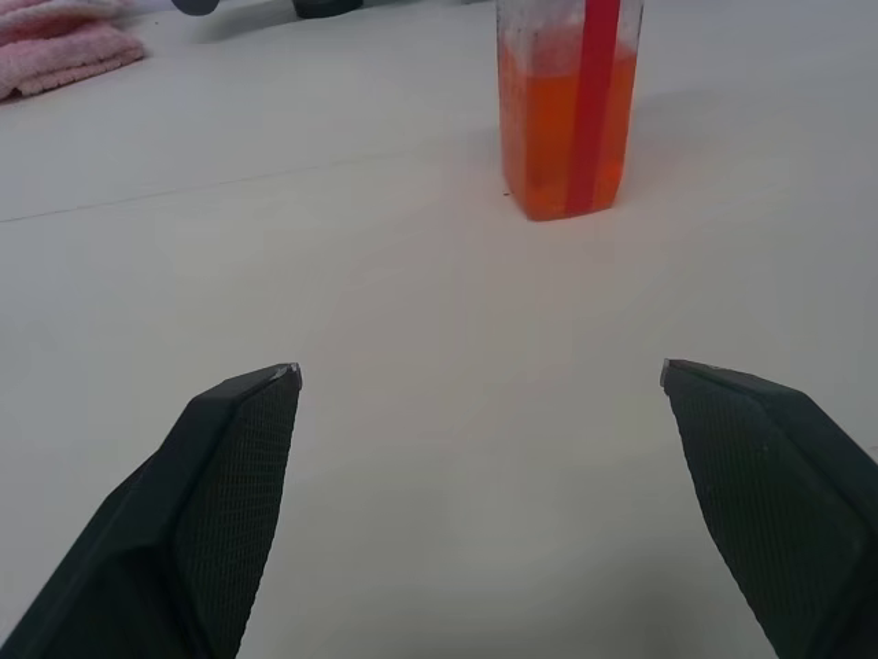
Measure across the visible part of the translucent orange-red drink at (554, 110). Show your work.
Real span: about 5.0 cm
Endpoints: (500, 110), (630, 110)
Apparent span = 630 - 500 = 130 px
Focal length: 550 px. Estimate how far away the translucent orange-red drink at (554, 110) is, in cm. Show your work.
Distance from the camera = focal length * real span / apparent span = 550 * 5.0 / 130 = 21.2 cm
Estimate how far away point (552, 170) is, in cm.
21.1
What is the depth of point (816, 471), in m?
0.063
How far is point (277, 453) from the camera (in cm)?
9.0
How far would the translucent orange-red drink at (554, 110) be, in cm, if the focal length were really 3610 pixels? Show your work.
Distance from the camera = focal length * real span / apparent span = 3610 * 5.0 / 130 = 138.8 cm
